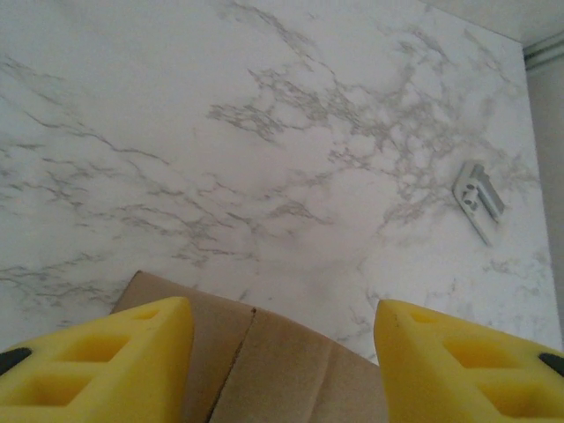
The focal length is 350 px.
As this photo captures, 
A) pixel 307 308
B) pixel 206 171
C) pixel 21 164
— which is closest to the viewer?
pixel 21 164

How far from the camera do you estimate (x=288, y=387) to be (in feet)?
0.333

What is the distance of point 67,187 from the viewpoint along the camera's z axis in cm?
20.7

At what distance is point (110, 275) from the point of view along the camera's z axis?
0.215 metres

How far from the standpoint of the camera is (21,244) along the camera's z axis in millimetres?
193

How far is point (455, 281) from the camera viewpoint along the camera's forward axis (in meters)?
0.405

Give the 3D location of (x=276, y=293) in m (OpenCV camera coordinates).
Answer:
(-0.004, 0.067, 0.277)

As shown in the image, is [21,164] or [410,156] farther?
[410,156]

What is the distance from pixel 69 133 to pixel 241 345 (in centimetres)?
18.2

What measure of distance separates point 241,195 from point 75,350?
0.205 meters

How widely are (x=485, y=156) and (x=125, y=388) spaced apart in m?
0.521

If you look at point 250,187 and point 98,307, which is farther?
point 250,187

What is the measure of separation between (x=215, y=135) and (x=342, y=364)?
7.72 inches

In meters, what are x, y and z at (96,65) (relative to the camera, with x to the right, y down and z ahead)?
(-0.120, -0.094, 0.222)

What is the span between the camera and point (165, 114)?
24.3 cm

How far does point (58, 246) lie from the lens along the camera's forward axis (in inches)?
7.96

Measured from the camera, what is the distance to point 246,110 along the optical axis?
0.911 feet

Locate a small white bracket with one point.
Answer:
(478, 197)
